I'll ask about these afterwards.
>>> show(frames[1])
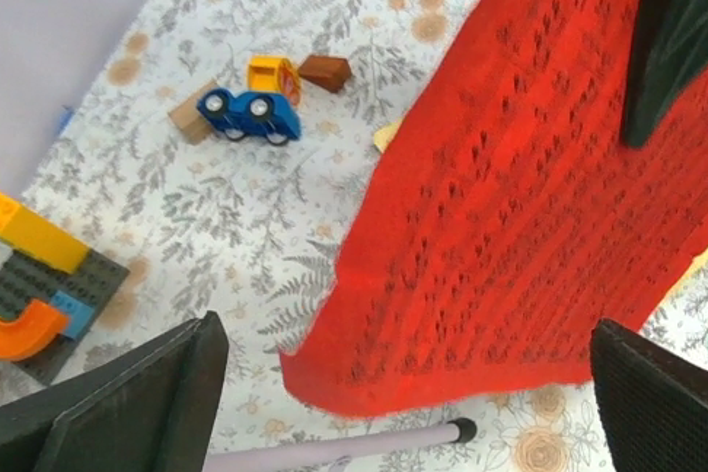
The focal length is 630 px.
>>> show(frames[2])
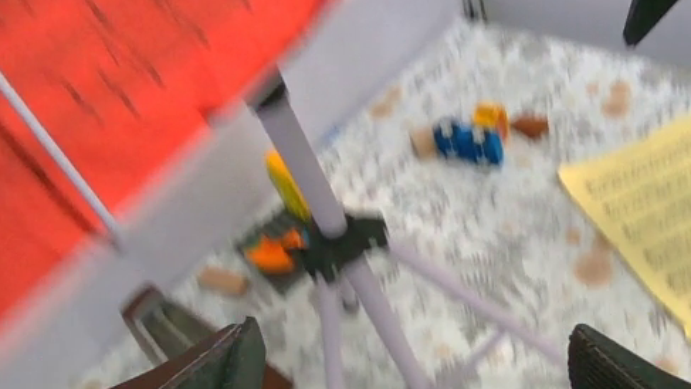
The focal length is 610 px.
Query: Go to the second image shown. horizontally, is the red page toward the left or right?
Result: left
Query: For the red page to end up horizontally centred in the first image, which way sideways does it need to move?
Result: left
